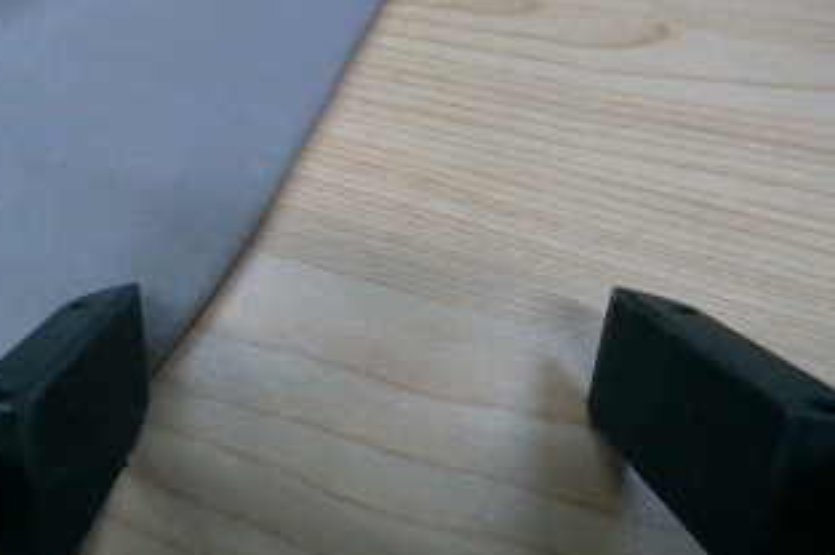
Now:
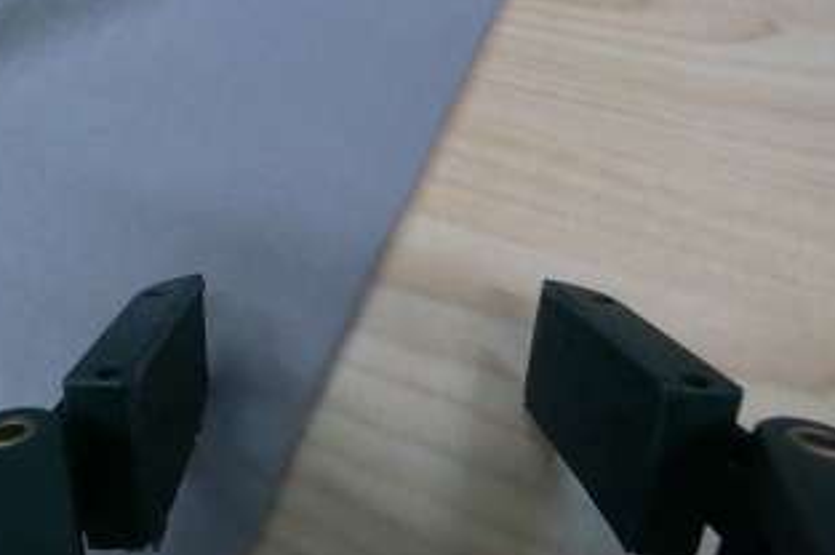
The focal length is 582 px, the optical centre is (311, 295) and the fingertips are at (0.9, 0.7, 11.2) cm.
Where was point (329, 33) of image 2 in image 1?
[190, 50]
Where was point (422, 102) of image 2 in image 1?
[283, 125]
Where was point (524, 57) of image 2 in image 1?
[398, 70]
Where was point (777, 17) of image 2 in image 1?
[670, 20]
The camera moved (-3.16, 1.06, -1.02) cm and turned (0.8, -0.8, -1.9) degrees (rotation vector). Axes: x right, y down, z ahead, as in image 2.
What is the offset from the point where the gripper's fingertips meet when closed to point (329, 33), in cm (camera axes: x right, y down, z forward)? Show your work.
Same point in image 1: (190, 50)
Lens distortion: small
Corrected for the turn = (190, 50) rotated by (-0.8, 0.8, 1.9) degrees = (207, 56)
Disparity in x = 207 - 329 = -122 px
Pixels from centre = 207 - 311 = -104 px
Depth = (focal length · move right - pixels from centre · move ahead) / disparity = (582 · (-3.16) - (-104) · (-1.02)) / (-122) = (-1839.12 - 106.08) / (-122) = -1945.2 / (-122) = 15.9 cm
Right of the camera = (x - centre x) · depth / focal length = (329 - 311) · 15.9 / 582 = 0.5 cm
Down from the camera = (y - centre y) · depth / focal length = (33 - 295) · 15.9 / 582 = -7.2 cm
Offset = (right, down, depth) - fingertips = (0.5, -7.2, 15.9) - (0.9, 0.7, 11.2) = (-0.4, -7.9, 4.7) cm
Between the fingers? no
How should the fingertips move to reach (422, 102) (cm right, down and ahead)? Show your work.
Same point in image 1: (283, 125)
Lens distortion: small
Corrected for the turn = (283, 125) rotated by (-0.8, 0.8, 1.9) degrees = (297, 133)
Disparity in x = 297 - 422 = -125 px
Pixels from centre = 297 - 311 = -14 px
Depth = (focal length · move right - pixels from centre · move ahead) / disparity = (582 · (-3.16) - (-14) · (-1.02)) / (-125) = (-1839.12 - 14.28) / (-125) = -1853.4 / (-125) = 14.8 cm
Right of the camera = (x - centre x) · depth / focal length = (422 - 311) · 14.8 / 582 = 2.8 cm
Down from the camera = (y - centre y) · depth / focal length = (102 - 295) · 14.8 / 582 = -4.9 cm
Offset = (right, down, depth) - fingertips = (2.8, -4.9, 14.8) - (0.9, 0.7, 11.2) = (1.9, -5.6, 3.6) cm
Between the fingers? no
